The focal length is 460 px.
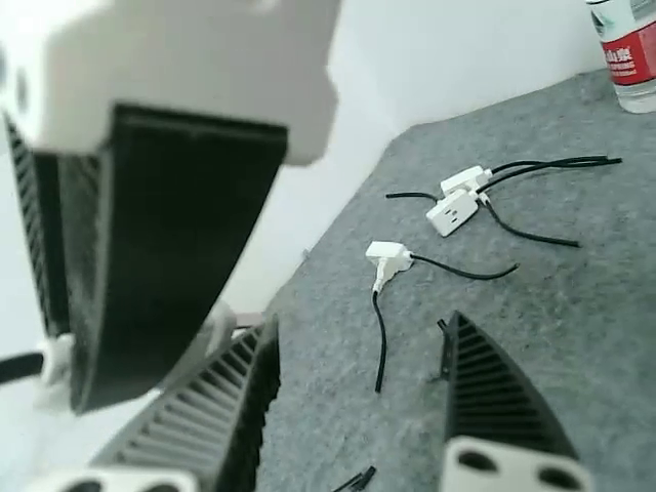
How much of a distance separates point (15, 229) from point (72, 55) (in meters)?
0.478

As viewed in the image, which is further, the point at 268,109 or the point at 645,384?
the point at 645,384

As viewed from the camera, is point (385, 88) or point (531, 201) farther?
point (385, 88)

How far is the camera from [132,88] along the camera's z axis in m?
0.053

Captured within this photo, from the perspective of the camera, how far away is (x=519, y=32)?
60.4 cm

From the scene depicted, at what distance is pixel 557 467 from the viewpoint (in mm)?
72

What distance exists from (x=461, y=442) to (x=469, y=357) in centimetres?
2.6

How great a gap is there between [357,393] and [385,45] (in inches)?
21.35

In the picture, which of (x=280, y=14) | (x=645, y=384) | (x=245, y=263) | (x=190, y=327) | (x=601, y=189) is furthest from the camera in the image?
(x=245, y=263)

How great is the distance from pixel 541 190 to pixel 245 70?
465 millimetres

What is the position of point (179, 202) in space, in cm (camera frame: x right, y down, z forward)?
(-2.0, -0.6, 6.4)

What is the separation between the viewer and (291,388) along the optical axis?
0.466m

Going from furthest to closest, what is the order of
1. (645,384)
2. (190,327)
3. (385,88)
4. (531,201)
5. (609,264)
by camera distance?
1. (385,88)
2. (531,201)
3. (609,264)
4. (645,384)
5. (190,327)

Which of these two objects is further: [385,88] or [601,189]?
[385,88]

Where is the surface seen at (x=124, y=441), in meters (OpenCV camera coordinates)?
(-0.035, 0.034, 0.081)

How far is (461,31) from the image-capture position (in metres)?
0.645

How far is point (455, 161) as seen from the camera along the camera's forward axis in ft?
2.039

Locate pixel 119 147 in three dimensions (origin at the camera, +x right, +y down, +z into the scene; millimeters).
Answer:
(-24, -12, 55)

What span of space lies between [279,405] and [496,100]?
53.0 cm

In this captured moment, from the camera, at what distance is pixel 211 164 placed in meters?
0.062

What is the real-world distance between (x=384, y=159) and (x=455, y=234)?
1.038 feet

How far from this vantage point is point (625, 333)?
0.987 feet

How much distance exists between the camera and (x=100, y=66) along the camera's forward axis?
50 mm
